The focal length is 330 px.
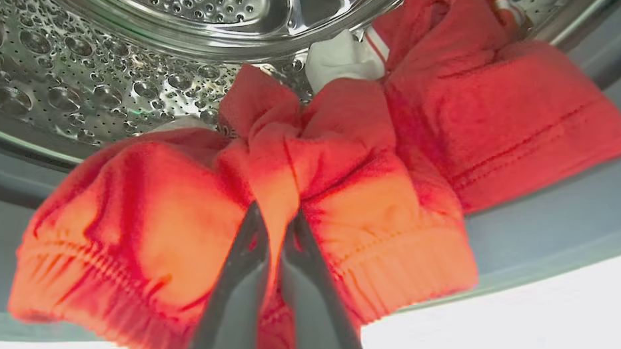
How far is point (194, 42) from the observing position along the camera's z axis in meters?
0.391

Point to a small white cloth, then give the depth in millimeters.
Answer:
(337, 57), 347 millimeters

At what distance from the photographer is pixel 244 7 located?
38.3 centimetres

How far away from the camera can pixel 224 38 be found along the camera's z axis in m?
0.398

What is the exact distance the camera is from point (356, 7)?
15.16 inches

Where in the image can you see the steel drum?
(54, 87)

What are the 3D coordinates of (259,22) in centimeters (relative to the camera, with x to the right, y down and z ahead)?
(-6.3, -18.9, 39.7)

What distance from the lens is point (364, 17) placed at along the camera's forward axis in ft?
1.245

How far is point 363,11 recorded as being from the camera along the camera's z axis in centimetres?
38.1

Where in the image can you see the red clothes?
(134, 222)

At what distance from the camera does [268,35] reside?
0.406m

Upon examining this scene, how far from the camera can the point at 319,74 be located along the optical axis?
347mm
